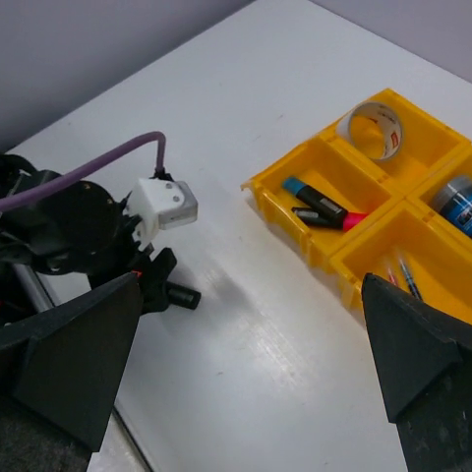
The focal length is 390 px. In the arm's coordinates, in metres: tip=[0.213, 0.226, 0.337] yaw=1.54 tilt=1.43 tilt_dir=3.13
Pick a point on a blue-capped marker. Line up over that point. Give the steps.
Blue-capped marker: pixel (319, 202)
Spot straight below the gripper: (297, 404)
Offset right in the image ≈ 0.040 m
Offset up in the image ≈ 0.241 m
Image right, in the arm's axes = (cos(yaw), sin(yaw)) = (cos(1.54), sin(1.54)) = (0.031, 1.000)
Image up, in the arm's axes = (-sin(yaw), cos(yaw)) = (-1.000, 0.031)
Move = offset right * image right + offset up * image up = 0.040 * (0.031, 1.000) + 0.241 * (-1.000, 0.031) = (-0.240, 0.047) m
Target = tip + move = (0.213, 0.226) + (-0.240, 0.047) = (-0.027, 0.273) m
Distance to move = sqrt((-0.240)^2 + 0.047^2) = 0.245 m
Lined up to begin with (within 0.02 m)? 0.245 >= 0.02, so no
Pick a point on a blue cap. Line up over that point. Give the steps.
Blue cap: pixel (292, 184)
Spot straight below the gripper: (297, 404)
Offset right in the image ≈ 0.005 m
Offset up in the image ≈ 0.279 m
Image right, in the arm's axes = (cos(yaw), sin(yaw)) = (cos(1.54), sin(1.54)) = (0.031, 1.000)
Image up, in the arm's axes = (-sin(yaw), cos(yaw)) = (-1.000, 0.031)
Move = offset right * image right + offset up * image up = 0.005 * (0.031, 1.000) + 0.279 * (-1.000, 0.031) = (-0.279, 0.014) m
Target = tip + move = (0.213, 0.226) + (-0.279, 0.014) = (-0.066, 0.240) m
Distance to move = sqrt((-0.279)^2 + 0.014^2) = 0.279 m
Lined up to begin with (within 0.02 m)? 0.279 >= 0.02, so no
